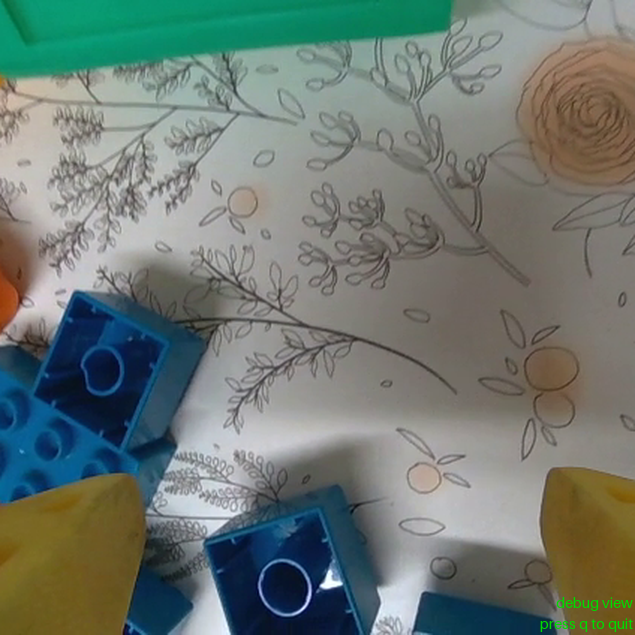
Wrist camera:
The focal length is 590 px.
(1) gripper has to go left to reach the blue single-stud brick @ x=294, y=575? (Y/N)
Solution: Y
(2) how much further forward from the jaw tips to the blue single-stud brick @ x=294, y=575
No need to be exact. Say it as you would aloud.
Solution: thirty millimetres
